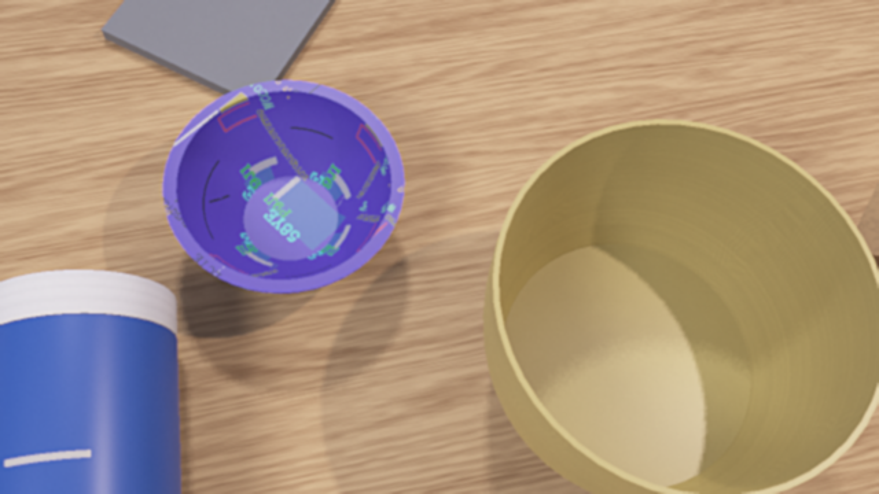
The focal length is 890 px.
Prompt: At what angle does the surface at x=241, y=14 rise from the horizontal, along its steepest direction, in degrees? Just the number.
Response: 0

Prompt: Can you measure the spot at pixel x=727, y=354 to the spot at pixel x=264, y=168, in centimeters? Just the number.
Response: 20.9

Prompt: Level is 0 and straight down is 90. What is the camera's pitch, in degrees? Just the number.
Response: 66

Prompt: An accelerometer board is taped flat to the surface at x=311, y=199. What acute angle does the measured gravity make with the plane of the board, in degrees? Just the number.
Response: 90

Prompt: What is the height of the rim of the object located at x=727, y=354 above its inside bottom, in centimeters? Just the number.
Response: 7.8

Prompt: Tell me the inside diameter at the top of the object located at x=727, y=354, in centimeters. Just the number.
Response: 12.9

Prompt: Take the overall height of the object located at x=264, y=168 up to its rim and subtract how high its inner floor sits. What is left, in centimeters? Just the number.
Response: 3.3

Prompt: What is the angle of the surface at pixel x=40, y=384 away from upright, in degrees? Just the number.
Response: 85

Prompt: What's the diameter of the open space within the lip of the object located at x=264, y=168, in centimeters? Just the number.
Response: 8.3

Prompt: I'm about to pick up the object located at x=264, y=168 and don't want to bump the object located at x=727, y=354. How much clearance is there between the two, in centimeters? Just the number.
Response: 4.2

